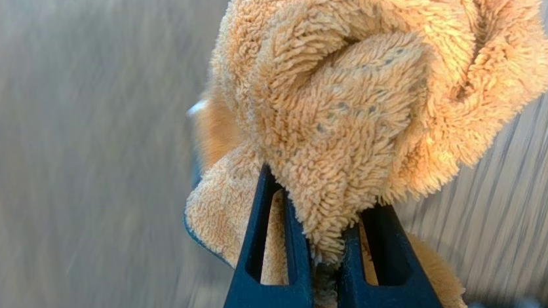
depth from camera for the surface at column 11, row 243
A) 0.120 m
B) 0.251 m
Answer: B)
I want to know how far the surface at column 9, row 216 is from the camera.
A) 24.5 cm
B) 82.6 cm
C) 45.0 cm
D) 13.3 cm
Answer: A)
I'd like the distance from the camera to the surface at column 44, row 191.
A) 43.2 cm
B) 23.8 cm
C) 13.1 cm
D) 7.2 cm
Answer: B)
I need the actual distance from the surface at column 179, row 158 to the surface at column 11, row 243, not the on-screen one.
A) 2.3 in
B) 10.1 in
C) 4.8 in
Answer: C)
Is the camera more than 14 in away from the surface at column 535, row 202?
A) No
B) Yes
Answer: A)
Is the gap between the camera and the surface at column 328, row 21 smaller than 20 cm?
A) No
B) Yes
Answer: B)
